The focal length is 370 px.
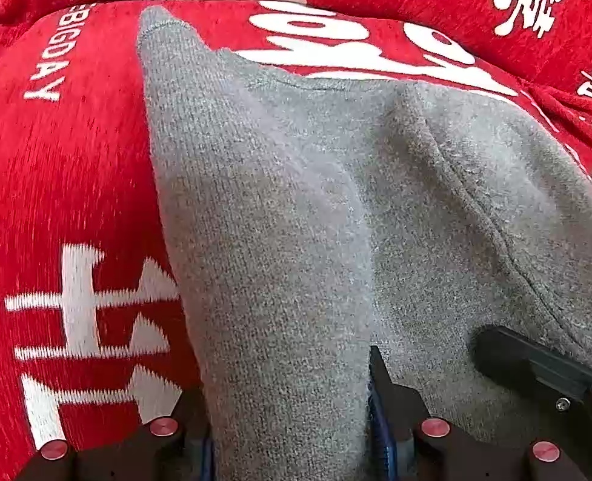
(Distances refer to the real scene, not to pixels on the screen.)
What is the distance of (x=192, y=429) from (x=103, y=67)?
27.7 centimetres

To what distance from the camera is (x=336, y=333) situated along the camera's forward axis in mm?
98

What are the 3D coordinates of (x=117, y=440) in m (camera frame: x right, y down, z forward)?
(-0.077, 0.085, 0.132)

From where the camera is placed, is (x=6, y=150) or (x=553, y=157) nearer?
(x=553, y=157)

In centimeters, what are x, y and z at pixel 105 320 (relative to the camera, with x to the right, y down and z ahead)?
(-8.6, 3.5, 15.1)

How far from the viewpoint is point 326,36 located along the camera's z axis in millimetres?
349

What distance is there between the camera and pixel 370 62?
1.100 feet

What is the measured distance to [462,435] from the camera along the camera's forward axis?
6.9 cm

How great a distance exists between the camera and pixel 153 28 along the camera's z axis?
0.446 ft

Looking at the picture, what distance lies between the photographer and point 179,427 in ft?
0.25

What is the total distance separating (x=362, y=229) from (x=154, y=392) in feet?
0.36

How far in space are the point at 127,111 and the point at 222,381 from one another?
0.20 metres

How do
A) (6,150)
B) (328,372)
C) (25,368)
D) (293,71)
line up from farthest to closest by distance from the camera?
(293,71), (6,150), (25,368), (328,372)

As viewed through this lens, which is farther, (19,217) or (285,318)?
(19,217)

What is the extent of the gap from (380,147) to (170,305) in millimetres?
117

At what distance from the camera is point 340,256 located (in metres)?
0.12

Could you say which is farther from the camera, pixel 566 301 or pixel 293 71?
pixel 293 71

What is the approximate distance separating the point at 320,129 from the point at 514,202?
89 millimetres

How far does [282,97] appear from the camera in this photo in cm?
16.6

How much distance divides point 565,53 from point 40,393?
77.7cm

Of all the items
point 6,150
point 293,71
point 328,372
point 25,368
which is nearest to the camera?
point 328,372

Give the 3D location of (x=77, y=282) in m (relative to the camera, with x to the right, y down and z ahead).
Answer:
(-0.103, 0.019, 0.154)

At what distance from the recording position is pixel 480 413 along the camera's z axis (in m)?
0.11
